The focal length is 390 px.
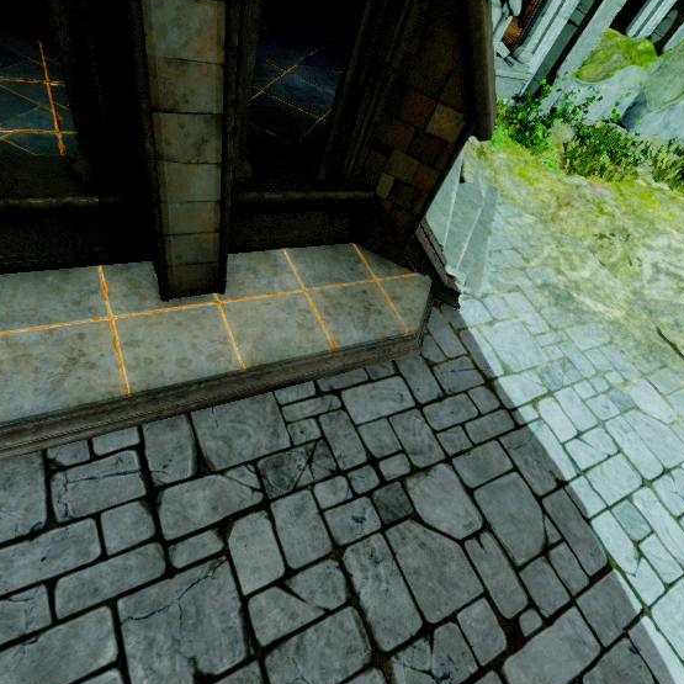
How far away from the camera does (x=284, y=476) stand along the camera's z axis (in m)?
3.90

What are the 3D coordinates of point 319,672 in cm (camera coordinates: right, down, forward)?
(-18, 269, 306)

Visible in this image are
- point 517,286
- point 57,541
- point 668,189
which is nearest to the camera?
point 57,541

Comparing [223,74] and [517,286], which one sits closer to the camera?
[223,74]

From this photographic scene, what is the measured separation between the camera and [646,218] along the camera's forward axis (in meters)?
9.29

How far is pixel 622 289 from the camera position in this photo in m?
8.20

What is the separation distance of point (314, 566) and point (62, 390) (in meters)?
2.80

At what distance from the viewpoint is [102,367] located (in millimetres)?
3676

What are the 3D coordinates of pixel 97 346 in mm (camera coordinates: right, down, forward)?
(-2412, 56, 3785)

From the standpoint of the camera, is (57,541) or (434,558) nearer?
(57,541)

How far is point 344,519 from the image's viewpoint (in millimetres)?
3830

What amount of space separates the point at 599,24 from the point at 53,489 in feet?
41.6

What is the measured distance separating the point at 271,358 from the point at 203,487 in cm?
149

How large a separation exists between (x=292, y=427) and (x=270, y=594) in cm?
158

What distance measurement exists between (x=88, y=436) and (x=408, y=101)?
4802mm

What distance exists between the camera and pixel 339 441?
431 cm

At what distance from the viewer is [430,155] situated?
15.9ft

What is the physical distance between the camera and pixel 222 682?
9.29 feet

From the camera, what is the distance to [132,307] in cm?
417

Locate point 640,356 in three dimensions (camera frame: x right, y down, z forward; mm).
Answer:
(5104, 277, 7007)

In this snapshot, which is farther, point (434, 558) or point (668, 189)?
point (668, 189)

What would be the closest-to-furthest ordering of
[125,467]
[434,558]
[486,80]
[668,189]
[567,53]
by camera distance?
[125,467] < [434,558] < [486,80] < [567,53] < [668,189]

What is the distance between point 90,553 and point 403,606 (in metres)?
2.75
